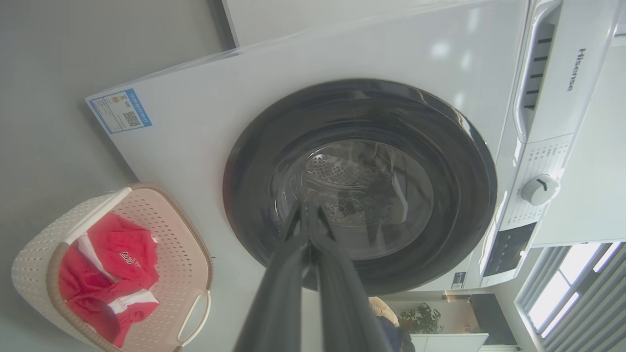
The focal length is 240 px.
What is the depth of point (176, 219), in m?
0.495
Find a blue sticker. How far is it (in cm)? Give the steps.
Position in the image: (118, 109)
Edges: (115, 93), (125, 130)
Size in the image = sqrt((125 - 115)^2 + (130 - 93)^2) = 38 px
Physical size: about 6.8 cm
Depth = focal length * physical size / size in the image = 240 * 6.8 / 38 = 42.9 cm
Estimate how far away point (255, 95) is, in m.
0.375
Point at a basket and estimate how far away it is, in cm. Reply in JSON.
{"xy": [140, 203], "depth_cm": 45.8}
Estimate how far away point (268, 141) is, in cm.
39.1
